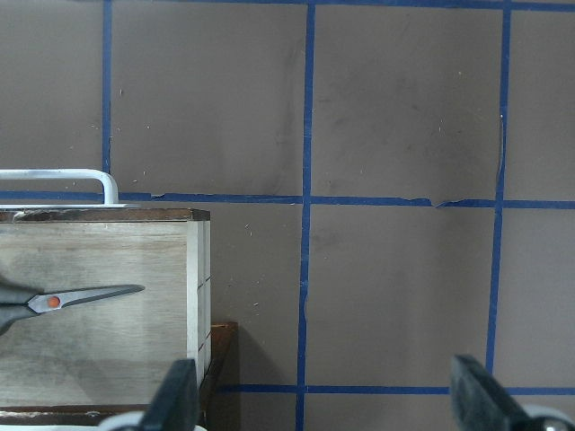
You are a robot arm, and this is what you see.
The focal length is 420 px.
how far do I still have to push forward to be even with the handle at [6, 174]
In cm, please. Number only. 20.5
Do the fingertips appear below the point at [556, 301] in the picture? yes
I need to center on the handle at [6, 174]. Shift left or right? left
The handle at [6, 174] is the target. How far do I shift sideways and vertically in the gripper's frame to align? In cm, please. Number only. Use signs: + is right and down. [-25.8, -7.3]
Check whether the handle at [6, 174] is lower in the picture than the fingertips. no
